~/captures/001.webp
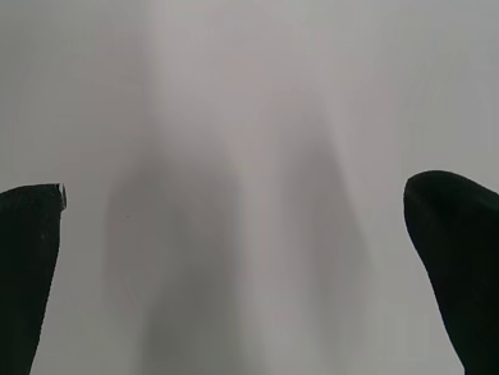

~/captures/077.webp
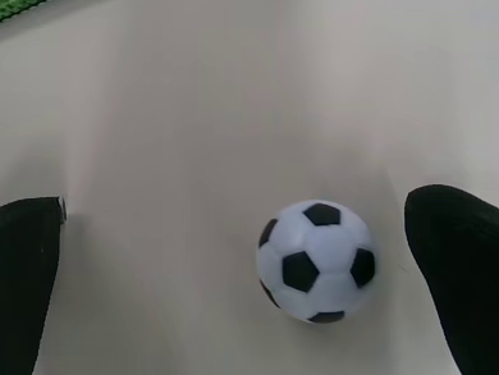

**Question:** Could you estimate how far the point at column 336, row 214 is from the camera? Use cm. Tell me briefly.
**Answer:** 10.1cm from the camera.

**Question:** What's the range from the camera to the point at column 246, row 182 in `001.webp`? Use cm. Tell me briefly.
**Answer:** Depth: 14.2cm.

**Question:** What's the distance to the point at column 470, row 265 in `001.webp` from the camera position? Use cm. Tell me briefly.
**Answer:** Close to 8.0cm.

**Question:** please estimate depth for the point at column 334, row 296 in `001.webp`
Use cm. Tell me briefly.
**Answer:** Depth: 13.1cm.

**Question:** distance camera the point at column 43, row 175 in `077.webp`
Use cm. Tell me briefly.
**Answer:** 10.5cm or so.

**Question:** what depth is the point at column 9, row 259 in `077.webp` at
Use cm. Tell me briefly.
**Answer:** About 7.2cm from the camera.

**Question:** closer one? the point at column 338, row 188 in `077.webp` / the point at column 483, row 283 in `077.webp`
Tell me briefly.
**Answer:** The closer one is the point at column 483, row 283 in `077.webp`.

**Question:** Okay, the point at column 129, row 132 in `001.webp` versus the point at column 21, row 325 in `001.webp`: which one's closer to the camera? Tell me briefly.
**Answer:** The point at column 21, row 325 in `001.webp` is closest.

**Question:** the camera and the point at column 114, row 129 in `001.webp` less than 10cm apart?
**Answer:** no

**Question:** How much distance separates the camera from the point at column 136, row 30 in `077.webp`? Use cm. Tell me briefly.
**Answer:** That's 11.9cm.

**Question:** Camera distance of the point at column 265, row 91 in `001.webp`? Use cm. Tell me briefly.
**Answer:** It's about 15.7cm away.

